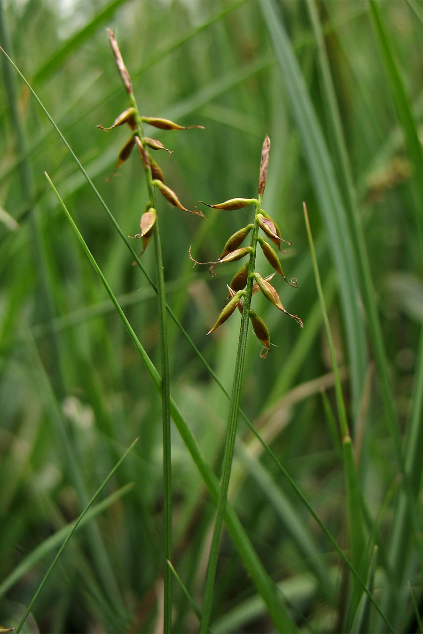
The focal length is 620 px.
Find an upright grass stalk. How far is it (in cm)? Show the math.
Position in the image: (147, 233)
Opposite edges: (112, 33), (169, 628)
Span in the image = √((169 - 112)² + (628 - 33)²) = 598 px
Real span ≈ 6.0 cm
Depth = focal length · real span / span in the image = 620 · 6.0 / 598 = 6.2 cm
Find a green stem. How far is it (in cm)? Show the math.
Position in the image: (163, 402)
Opposite edges: (133, 97), (167, 630)
Span in the image = √((167 - 133)² + (630 - 97)²) = 534 px
Real span ≈ 5.6 cm
Depth = focal length · real span / span in the image = 620 · 5.6 / 534 = 6.5 cm
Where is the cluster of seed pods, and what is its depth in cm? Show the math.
Position in the image: (143, 145)
Opposite edges: (112, 31), (144, 250)
Span in the image = √((144 - 112)² + (250 - 31)²) = 221 px
Real span ≈ 2.2 cm
Depth = focal length · real span / span in the image = 620 · 2.2 / 221 = 6.2 cm
